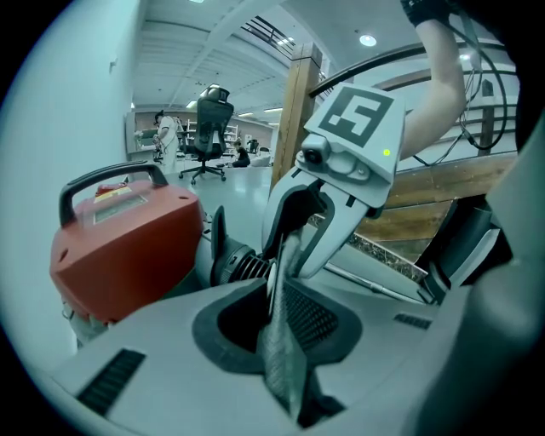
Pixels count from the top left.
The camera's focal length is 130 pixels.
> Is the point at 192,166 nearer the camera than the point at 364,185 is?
no
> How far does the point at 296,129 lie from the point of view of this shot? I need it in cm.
roughly 69.6 centimetres
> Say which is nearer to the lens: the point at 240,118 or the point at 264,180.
the point at 264,180
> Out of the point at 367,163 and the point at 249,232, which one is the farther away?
the point at 249,232
